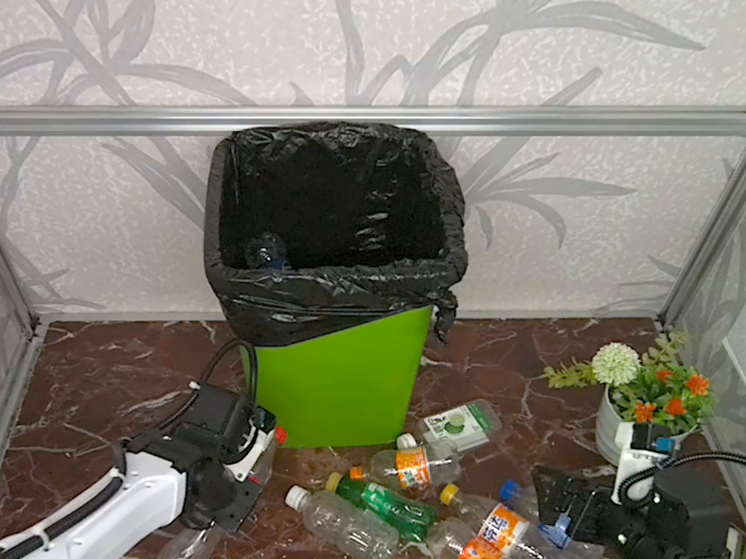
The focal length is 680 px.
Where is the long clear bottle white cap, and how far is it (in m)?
(332, 516), 0.924 m
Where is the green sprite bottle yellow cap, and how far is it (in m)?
(412, 518), 0.916 m
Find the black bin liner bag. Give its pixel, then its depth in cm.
(417, 258), 76.5 cm
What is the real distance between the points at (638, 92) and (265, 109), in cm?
53.4
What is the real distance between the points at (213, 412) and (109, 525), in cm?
20.8
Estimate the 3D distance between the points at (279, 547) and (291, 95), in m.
0.644
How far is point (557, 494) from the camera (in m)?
0.742
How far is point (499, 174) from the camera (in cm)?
107.4
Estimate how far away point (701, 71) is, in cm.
94.5
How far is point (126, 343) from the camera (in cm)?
121.1
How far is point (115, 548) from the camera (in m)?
0.553
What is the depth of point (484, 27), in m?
0.899
